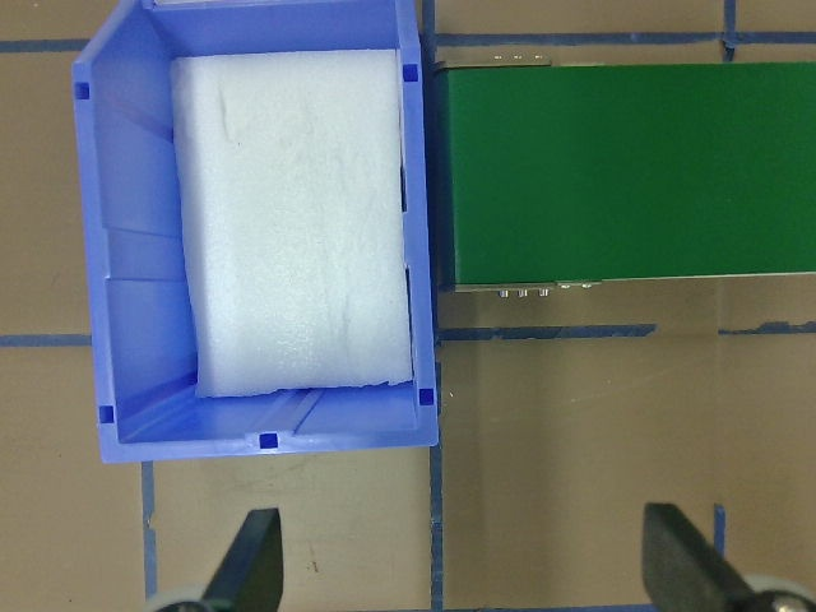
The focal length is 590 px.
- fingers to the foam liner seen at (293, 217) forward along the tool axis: 30 cm
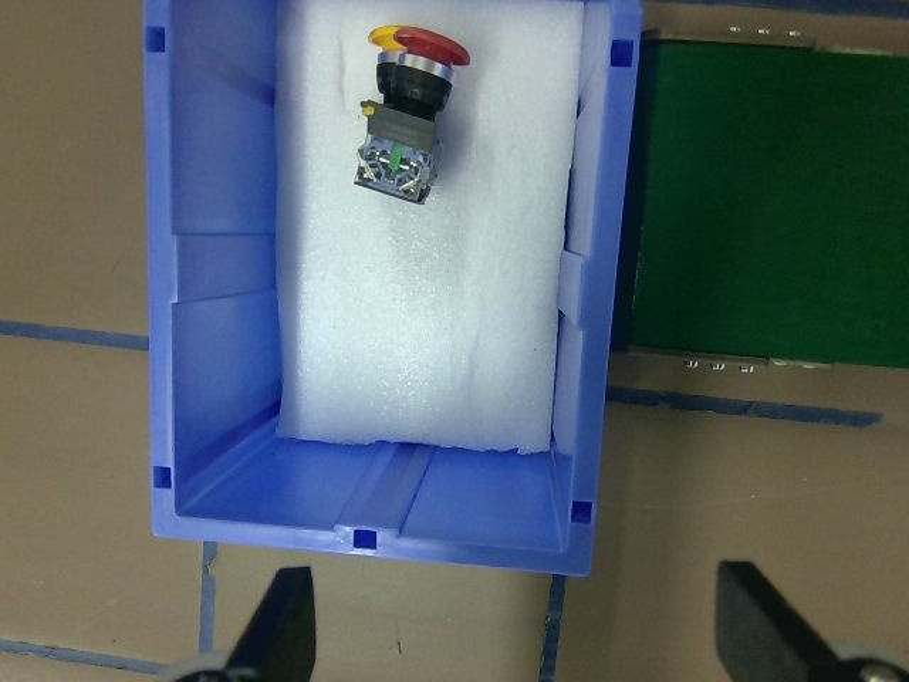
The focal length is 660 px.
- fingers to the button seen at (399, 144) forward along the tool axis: 18 cm
